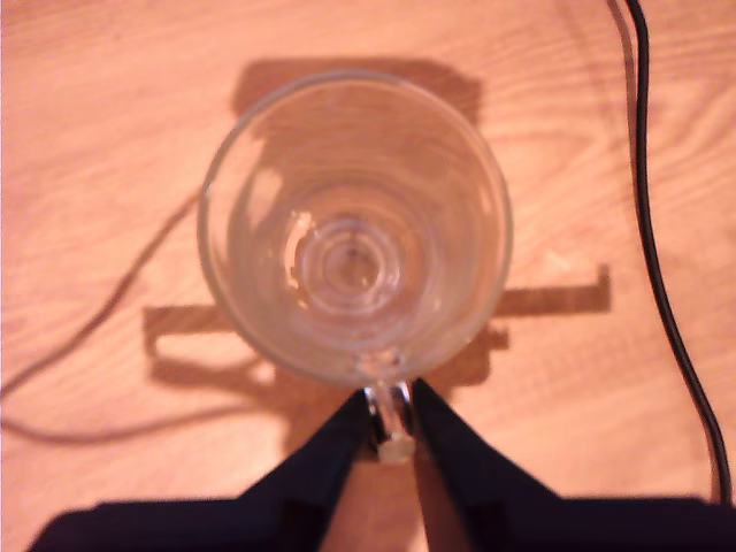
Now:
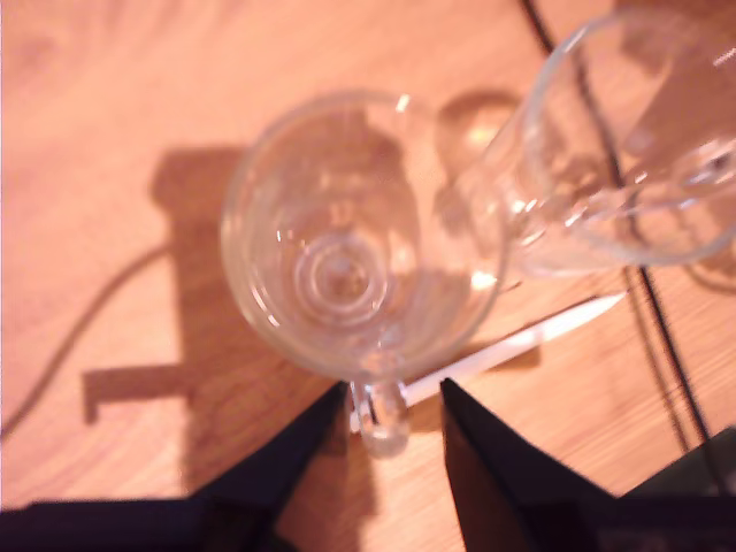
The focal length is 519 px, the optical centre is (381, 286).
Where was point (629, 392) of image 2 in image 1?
out of view
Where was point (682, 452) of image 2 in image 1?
out of view
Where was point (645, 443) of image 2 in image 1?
out of view
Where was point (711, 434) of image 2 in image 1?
out of view
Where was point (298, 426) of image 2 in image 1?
on the gripper
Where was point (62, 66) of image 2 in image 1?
[148, 305]
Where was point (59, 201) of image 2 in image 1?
[128, 449]
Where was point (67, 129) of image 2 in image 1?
[145, 373]
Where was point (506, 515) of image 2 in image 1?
on the gripper
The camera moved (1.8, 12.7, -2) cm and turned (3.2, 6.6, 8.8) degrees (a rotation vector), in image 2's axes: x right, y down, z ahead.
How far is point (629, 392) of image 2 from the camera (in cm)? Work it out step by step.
In image 1: out of view, so can't triangulate
Depth by eye ≈ 23.8 cm
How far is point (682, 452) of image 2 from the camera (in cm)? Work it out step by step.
In image 1: out of view, so can't triangulate
Depth by eye ≈ 23.8 cm
